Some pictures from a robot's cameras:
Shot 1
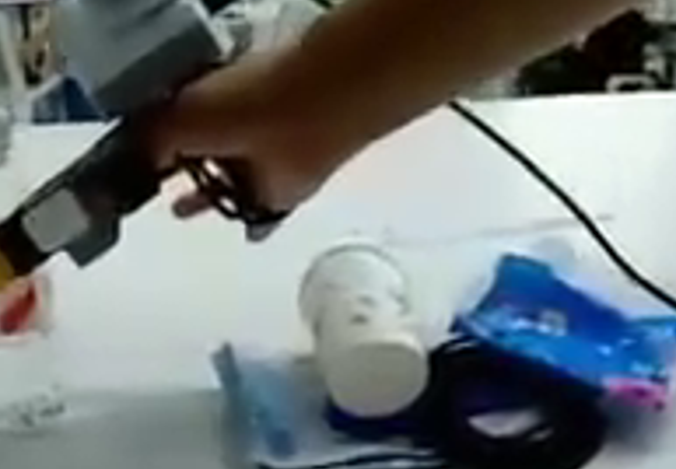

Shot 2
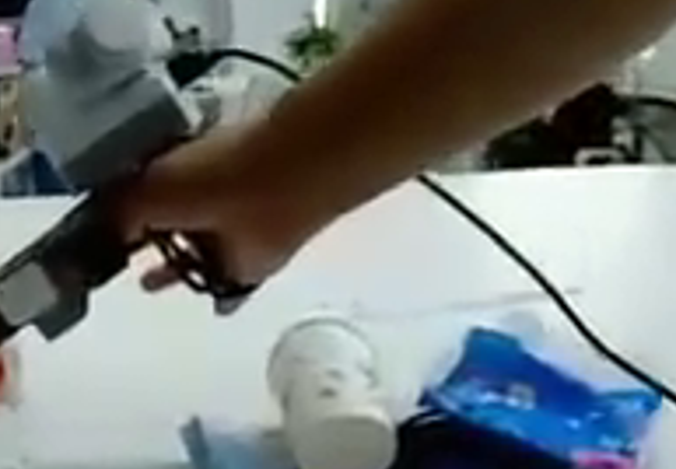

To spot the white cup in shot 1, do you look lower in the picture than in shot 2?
no
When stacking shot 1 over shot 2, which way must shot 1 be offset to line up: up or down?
down
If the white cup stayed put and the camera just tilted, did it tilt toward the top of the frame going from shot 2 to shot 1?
no
